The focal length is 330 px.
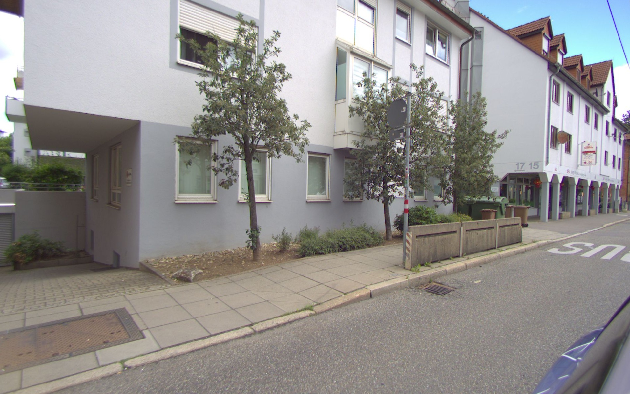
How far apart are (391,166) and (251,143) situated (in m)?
3.78

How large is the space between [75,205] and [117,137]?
7.50 metres

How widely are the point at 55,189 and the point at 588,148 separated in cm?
3305

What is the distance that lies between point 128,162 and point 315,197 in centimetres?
486

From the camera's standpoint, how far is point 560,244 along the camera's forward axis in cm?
1076

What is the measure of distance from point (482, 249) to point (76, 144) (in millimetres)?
12987

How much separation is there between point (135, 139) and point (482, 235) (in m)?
8.41

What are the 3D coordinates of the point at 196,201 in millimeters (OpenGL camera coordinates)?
(-2533, -172, -7195)

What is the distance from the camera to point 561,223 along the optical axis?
1797 cm

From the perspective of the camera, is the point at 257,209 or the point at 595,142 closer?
the point at 257,209

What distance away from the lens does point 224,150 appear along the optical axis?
673 cm

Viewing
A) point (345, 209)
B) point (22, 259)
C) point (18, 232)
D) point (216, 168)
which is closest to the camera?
point (216, 168)

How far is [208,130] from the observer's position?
18.7ft

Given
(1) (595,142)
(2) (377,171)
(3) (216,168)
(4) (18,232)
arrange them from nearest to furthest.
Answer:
(3) (216,168) < (2) (377,171) < (4) (18,232) < (1) (595,142)

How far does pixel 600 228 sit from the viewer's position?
16631 mm

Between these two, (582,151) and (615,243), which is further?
(582,151)

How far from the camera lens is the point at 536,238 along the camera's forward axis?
10612mm

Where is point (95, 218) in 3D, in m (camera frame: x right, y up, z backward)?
(-7.60, -0.85, -11.53)

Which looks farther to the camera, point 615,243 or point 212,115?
point 615,243

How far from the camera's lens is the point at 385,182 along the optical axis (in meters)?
9.82

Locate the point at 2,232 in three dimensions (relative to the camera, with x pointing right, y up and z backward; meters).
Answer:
(-13.71, -1.70, -14.48)

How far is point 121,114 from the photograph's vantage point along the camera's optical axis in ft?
20.6

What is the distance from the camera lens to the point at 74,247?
13789mm
